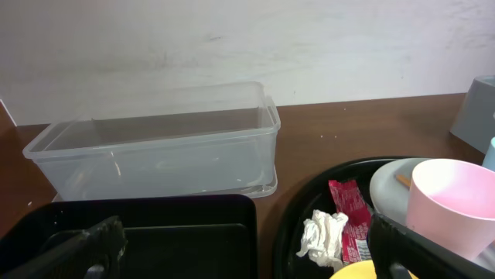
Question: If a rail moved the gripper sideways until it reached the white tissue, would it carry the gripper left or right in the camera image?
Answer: Right.

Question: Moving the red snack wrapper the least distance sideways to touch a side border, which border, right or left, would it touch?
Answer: Right.

